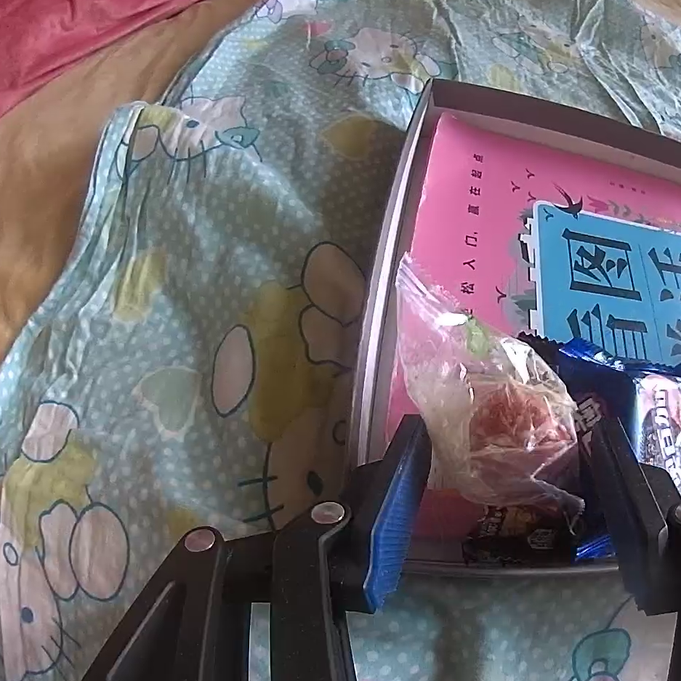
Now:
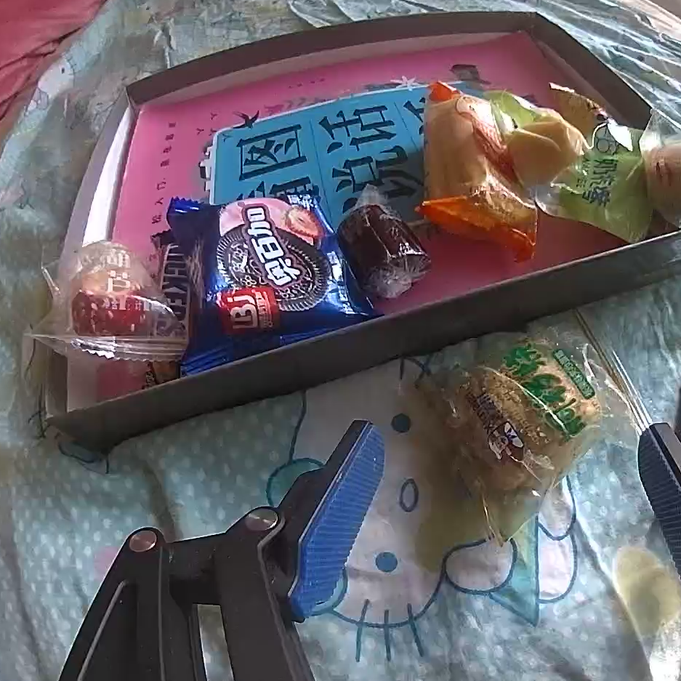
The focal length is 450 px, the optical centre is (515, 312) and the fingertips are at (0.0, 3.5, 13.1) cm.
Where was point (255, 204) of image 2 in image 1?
[661, 388]
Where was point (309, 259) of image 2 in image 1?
out of view
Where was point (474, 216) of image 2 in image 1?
out of view
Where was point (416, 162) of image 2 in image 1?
out of view
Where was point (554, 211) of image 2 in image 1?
out of view
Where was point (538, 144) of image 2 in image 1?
out of view
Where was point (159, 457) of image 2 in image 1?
[479, 611]
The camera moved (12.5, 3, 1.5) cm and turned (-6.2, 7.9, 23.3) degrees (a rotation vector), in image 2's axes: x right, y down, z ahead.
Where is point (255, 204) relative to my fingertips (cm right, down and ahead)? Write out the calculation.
In image 1: (661, 388)
Lens distortion: too large to triangulate
Depth: about 13.8 cm
Right of the camera: about -9.3 cm
Down from the camera: about -3.8 cm
From the fingertips = (right, down, depth) - fingertips = (-9.3, -3.8, 13.8) - (0.0, 3.5, 13.1) = (-9.3, -7.3, 0.7) cm
If I closed now, would that point be between the fingertips? no
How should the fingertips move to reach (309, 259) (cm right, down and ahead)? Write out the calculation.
In image 1: out of view, so can't triangulate
Depth: about 14.2 cm
Right of the camera: about -7.0 cm
Down from the camera: about -1.8 cm
From the fingertips = (right, down, depth) - fingertips = (-7.0, -1.8, 14.2) - (0.0, 3.5, 13.1) = (-7.0, -5.3, 1.1) cm
If I closed now, would that point be between the fingertips? no
